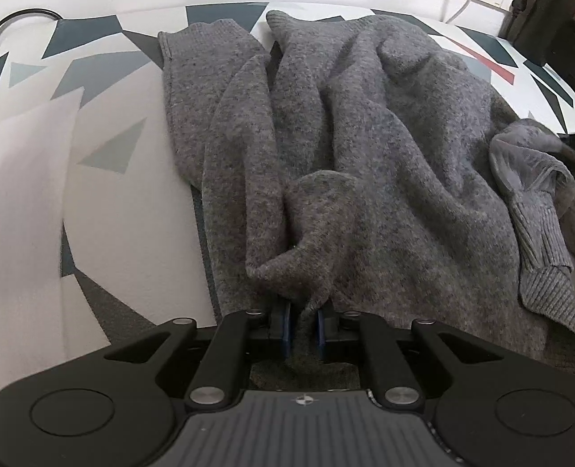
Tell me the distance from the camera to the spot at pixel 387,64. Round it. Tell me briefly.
25 centimetres.
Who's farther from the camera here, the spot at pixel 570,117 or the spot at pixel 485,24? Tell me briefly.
the spot at pixel 485,24
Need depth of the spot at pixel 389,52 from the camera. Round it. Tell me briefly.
25 centimetres.
